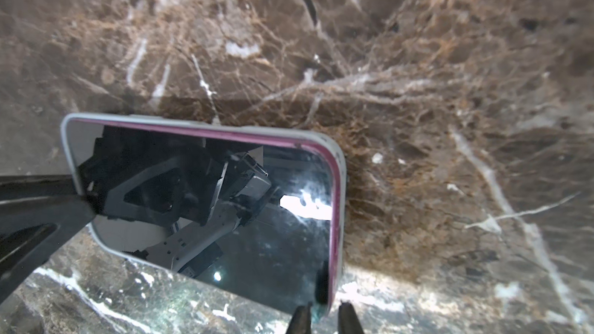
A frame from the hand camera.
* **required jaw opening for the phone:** 2.9 inches
